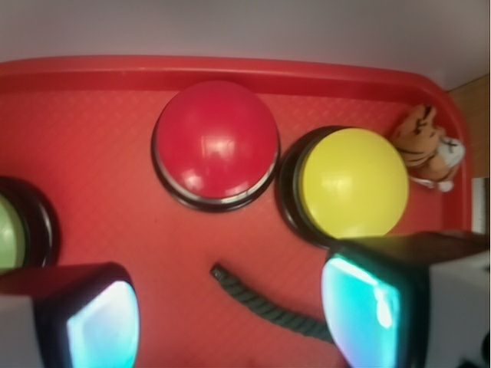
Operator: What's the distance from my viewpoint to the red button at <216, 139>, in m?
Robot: About 0.142 m
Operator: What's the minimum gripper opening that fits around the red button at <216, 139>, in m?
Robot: About 0.075 m
